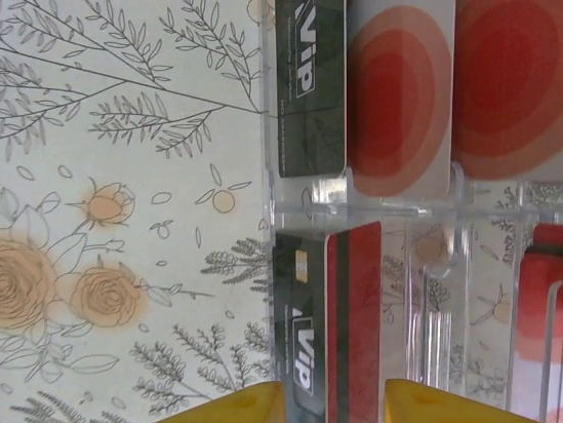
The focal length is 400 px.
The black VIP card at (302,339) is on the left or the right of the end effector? left
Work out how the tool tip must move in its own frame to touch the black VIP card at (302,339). left by 1.1 cm; down by 2.4 cm; forward by 5.3 cm
